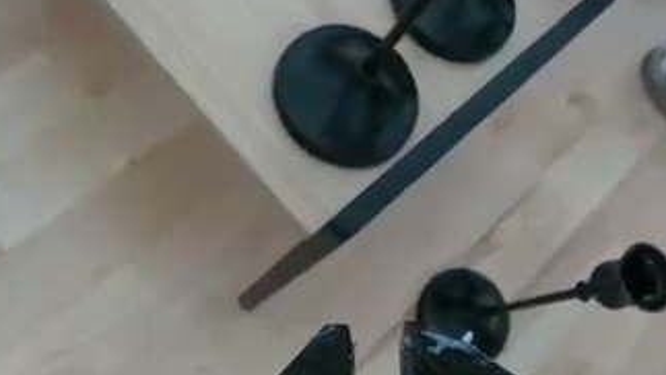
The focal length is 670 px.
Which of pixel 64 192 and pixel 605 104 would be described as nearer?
pixel 64 192

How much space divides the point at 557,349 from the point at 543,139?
164mm

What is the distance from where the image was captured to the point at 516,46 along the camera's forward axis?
354 millimetres

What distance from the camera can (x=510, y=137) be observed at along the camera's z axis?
20.61 inches

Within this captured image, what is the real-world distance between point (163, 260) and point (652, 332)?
37.2 cm

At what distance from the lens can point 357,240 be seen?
45.1 centimetres

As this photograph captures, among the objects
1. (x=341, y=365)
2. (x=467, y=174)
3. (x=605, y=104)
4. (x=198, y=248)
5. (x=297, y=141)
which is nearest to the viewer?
(x=341, y=365)

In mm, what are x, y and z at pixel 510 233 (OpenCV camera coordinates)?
(130, 35, 496)

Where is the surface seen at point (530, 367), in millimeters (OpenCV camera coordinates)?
(139, 127, 467)

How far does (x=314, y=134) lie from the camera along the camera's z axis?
11.36 inches

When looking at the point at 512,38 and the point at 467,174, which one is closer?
the point at 512,38

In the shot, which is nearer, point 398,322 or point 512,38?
point 512,38

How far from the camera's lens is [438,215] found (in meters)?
0.48

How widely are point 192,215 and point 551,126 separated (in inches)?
11.69

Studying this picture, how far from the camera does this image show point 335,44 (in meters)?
0.30

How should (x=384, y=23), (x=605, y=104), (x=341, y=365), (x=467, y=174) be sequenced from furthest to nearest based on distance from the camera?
1. (x=605, y=104)
2. (x=467, y=174)
3. (x=384, y=23)
4. (x=341, y=365)

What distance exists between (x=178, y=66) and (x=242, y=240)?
162mm

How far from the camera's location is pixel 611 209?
53.6cm

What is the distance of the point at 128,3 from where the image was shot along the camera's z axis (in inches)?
11.31

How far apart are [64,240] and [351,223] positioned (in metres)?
0.21

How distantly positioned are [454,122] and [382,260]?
0.19 m

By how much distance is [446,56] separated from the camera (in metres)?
0.33

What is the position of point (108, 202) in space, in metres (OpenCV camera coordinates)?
(-0.137, 0.010, 0.401)
